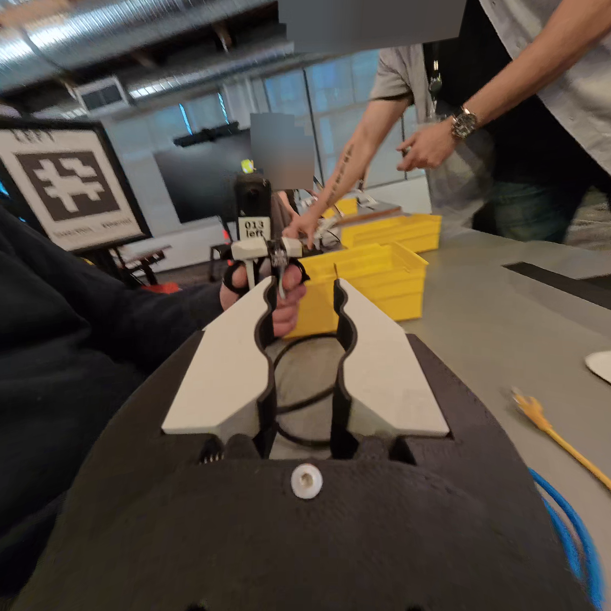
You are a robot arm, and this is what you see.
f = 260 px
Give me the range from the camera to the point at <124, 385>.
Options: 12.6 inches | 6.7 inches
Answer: 12.6 inches
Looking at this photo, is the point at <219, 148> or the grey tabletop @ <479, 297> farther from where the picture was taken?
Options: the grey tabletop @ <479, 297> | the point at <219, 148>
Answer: the point at <219, 148>
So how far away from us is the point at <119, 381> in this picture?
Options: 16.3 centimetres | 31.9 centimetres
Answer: 31.9 centimetres
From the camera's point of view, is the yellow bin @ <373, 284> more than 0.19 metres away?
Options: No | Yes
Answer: Yes
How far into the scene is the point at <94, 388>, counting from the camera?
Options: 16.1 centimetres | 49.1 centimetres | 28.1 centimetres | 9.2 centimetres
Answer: 28.1 centimetres
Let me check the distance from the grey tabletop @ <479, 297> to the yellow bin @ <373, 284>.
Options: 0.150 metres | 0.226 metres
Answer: 0.226 metres
